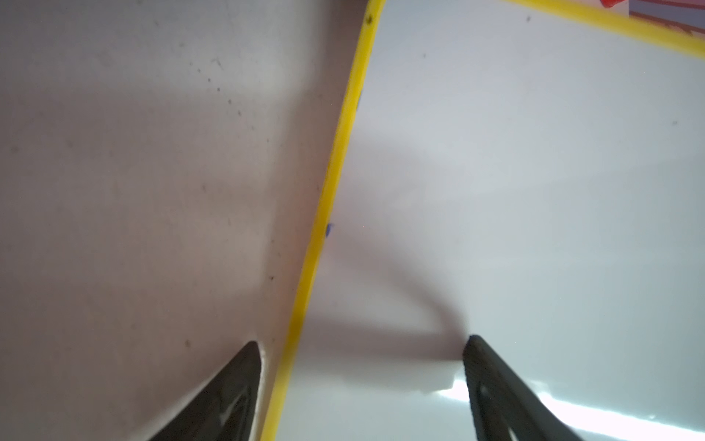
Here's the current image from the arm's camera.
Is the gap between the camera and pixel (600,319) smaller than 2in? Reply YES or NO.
NO
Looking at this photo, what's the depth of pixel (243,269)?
Approximately 102mm
